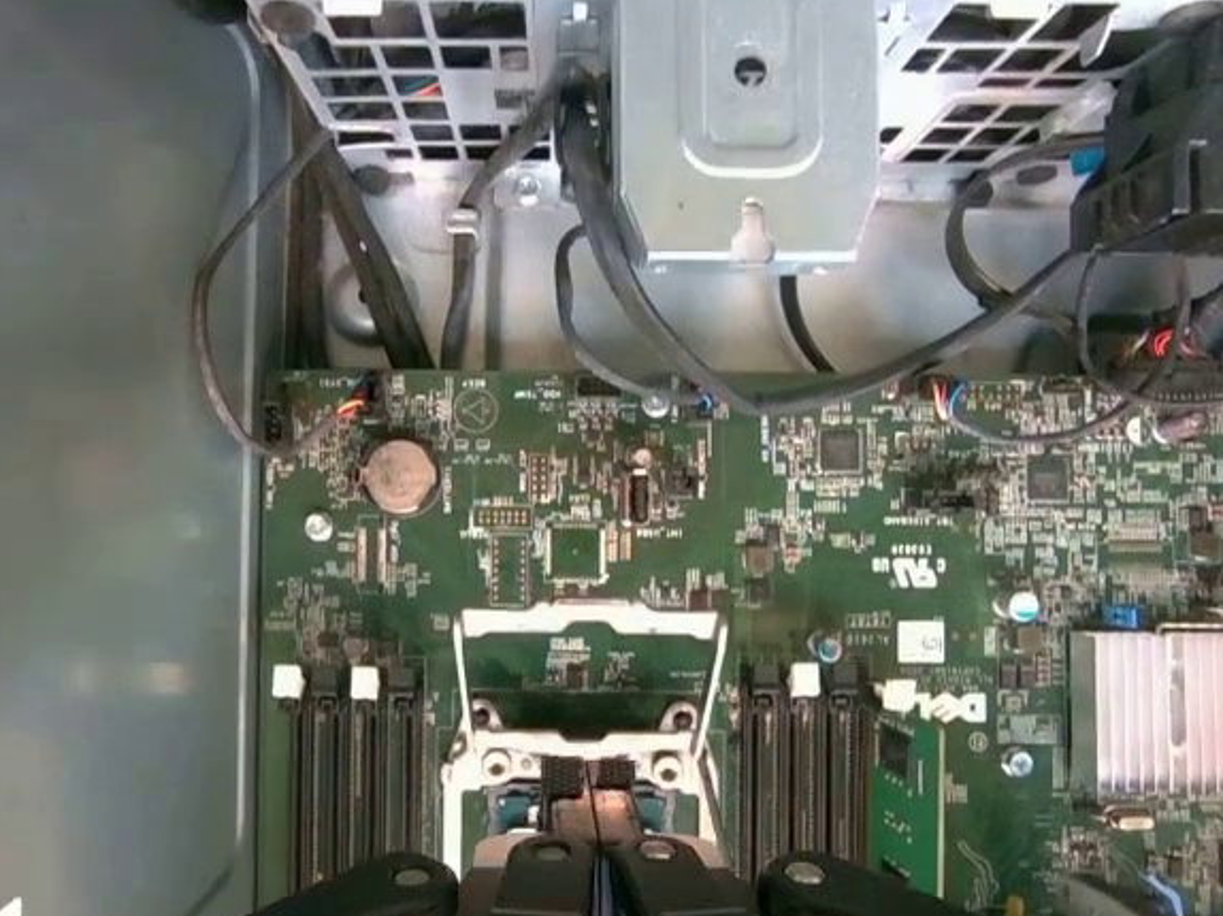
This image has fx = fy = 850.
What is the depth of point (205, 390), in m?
0.207
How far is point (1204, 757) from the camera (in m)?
0.221
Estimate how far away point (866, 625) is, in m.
0.234
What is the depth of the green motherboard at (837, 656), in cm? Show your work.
Physical size ≈ 25.6 cm
Opposite edges: (260, 638), (1203, 669)
Size in pixels = √((1203 − 260)² + (669 − 638)²) = 944 px
Distance = focal length × physical size / size in pixels = 850 × 25.6 / 944 = 23.1 cm
